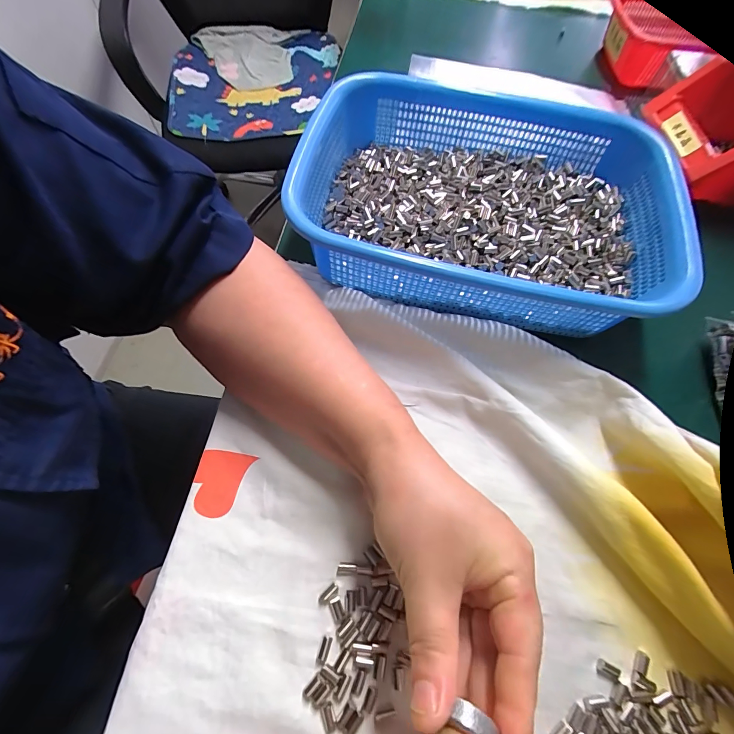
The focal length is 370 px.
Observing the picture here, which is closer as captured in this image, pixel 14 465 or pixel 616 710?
pixel 14 465

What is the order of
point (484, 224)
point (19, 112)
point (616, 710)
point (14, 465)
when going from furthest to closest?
point (484, 224)
point (616, 710)
point (14, 465)
point (19, 112)

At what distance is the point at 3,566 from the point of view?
0.174 metres

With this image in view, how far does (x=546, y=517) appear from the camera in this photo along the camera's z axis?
24.1 centimetres

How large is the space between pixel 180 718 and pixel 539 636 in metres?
0.186

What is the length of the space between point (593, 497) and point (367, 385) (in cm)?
15.6

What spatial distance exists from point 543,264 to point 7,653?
404 mm

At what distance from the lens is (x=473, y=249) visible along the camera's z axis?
0.291 meters

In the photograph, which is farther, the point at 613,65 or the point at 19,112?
the point at 613,65

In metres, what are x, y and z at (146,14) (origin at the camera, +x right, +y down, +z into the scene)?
(-0.552, -0.885, 0.922)

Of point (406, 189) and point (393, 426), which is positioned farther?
point (406, 189)

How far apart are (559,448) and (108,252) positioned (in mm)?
277

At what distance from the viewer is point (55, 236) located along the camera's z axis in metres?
0.160

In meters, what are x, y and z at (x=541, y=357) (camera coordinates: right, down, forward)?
(0.124, -0.007, 0.262)

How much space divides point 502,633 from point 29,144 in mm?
277

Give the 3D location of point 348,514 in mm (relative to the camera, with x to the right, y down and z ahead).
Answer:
(-12, 94, 234)

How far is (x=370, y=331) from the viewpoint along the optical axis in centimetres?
28.0

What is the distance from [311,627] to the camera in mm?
210

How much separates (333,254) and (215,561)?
0.694ft

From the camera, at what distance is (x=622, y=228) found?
315mm

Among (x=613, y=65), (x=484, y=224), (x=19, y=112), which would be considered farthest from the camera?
(x=613, y=65)

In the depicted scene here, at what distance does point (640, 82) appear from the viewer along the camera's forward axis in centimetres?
46.7

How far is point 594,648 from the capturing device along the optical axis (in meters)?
0.212
